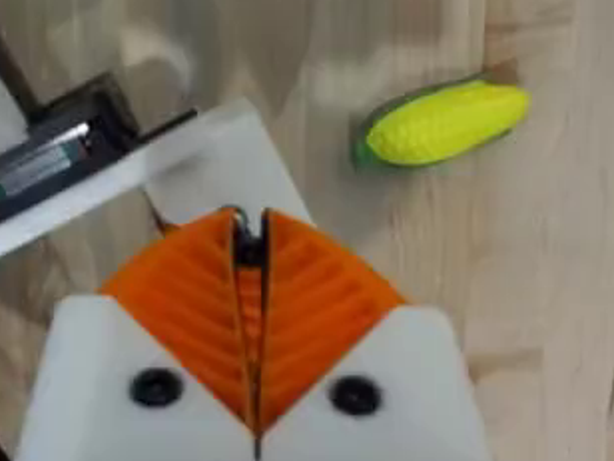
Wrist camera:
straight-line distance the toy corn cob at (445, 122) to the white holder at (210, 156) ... 0.187 m
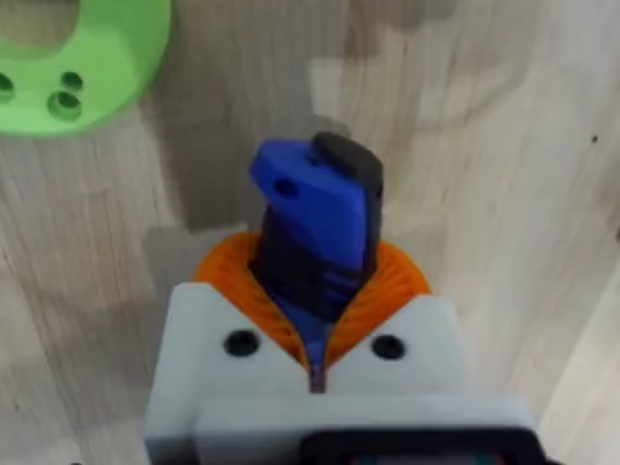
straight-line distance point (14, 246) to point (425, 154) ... 0.180 m
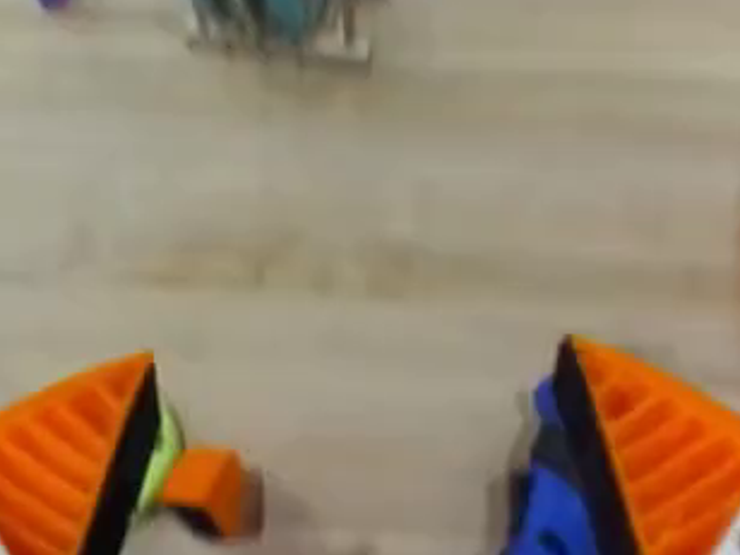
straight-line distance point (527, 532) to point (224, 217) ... 0.259 m
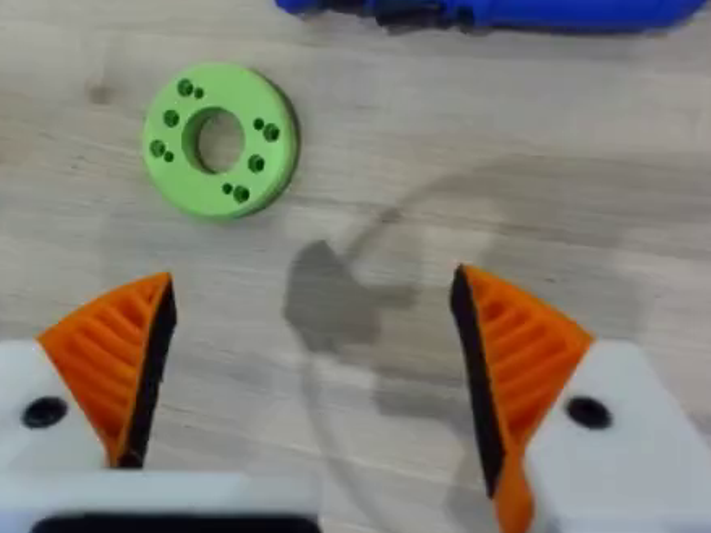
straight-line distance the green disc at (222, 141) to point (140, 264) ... 0.094 m
